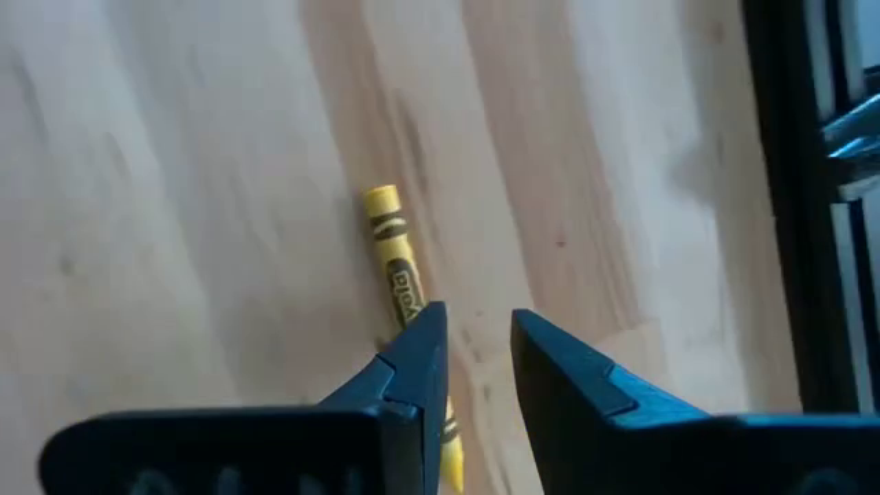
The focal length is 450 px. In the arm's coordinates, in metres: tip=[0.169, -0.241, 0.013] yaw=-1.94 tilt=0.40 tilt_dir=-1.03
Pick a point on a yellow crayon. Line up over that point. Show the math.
Yellow crayon: pixel (400, 281)
Going straight down, the gripper lands at: (463, 307)
Gap right in the image ~ -0.018 m
Gap up in the image ~ 0.009 m
Image right, in the arm's axes = (cos(yaw), sin(yaw)) = (cos(-1.94), sin(-1.94)) = (-0.361, -0.933)
Image up, in the arm's axes = (-sin(yaw), cos(yaw)) = (0.933, -0.361)
Move = gap right * image right + gap up * image up = -0.018 * (-0.361, -0.933) + 0.009 * (0.933, -0.361) = (0.015, 0.014) m
Target = tip + move = (0.169, -0.241) + (0.015, 0.014) = (0.184, -0.227) m
Length of the move = sqrt(0.015**2 + 0.014**2) = 0.021 m
Lined up to begin with (within 0.02 m)? 0.021 >= 0.02, so no
